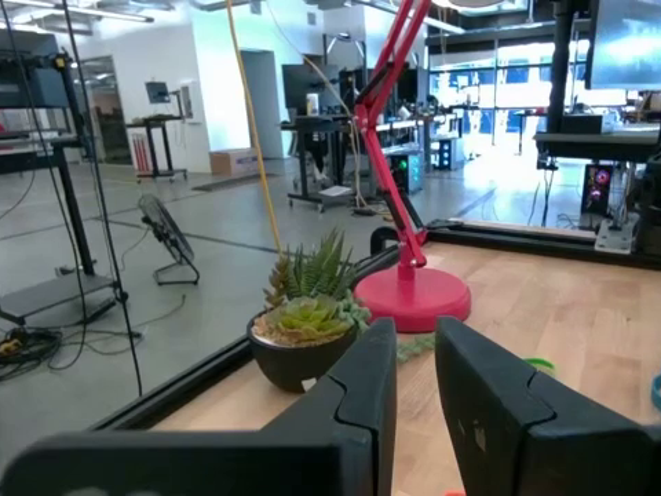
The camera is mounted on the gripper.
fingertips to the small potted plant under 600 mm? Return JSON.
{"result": true}
